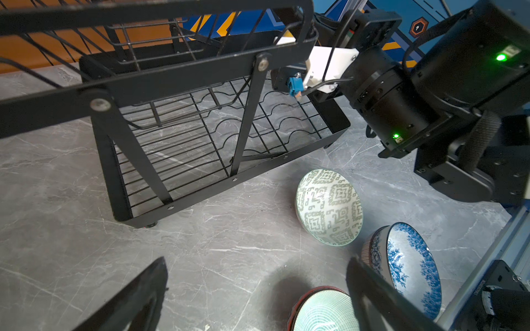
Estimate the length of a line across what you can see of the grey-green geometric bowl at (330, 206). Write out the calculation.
True span ≈ 11.2 cm
Opposite edges: (306, 230), (351, 185)
Span in the image = √((351 - 306)² + (230 - 185)²) = 64 px
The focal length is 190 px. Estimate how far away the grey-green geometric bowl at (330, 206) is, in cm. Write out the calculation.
Depth = focal length × true span / span in the image = 190 × 11.2 / 64 = 33.2 cm
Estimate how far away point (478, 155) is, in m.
0.161
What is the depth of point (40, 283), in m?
0.237
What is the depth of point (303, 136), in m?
0.424
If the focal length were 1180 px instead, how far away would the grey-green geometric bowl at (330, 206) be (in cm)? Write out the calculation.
Depth = focal length × true span / span in the image = 1180 × 11.2 / 64 = 206.5 cm
